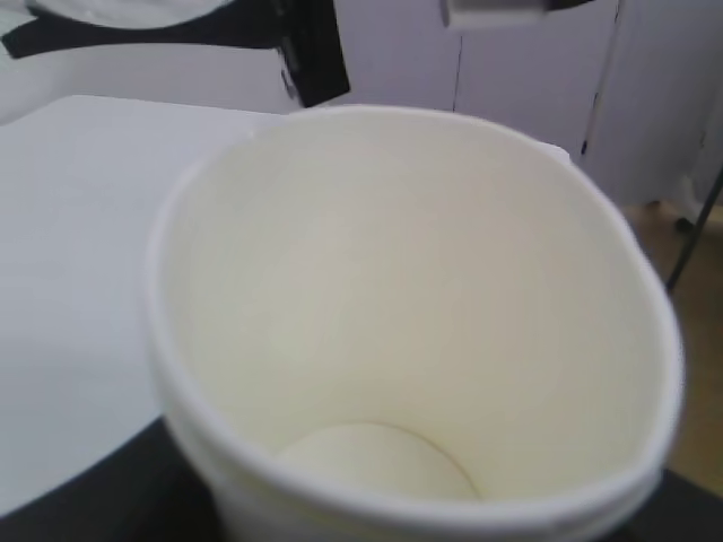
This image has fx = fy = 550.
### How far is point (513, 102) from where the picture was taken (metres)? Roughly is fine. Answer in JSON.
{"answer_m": 1.74}

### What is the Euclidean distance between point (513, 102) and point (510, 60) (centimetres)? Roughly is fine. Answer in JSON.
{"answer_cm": 13}

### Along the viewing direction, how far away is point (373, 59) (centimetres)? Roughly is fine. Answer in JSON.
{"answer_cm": 169}

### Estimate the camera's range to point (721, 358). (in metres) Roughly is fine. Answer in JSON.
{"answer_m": 1.45}

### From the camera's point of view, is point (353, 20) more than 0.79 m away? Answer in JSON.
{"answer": true}

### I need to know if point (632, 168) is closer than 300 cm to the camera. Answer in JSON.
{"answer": true}

